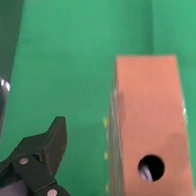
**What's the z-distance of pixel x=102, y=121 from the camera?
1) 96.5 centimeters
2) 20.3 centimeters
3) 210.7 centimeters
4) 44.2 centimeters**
4)

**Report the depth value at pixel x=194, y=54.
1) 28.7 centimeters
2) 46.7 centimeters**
2)

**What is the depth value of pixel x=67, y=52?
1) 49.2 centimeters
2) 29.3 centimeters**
1)

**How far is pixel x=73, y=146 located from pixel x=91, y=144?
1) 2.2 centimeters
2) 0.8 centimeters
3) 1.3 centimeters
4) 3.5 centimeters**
4)

